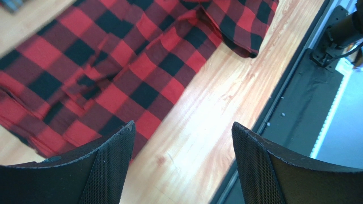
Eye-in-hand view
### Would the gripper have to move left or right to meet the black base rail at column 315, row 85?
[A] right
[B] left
[A] right

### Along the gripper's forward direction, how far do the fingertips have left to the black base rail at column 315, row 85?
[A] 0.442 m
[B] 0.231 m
[B] 0.231 m

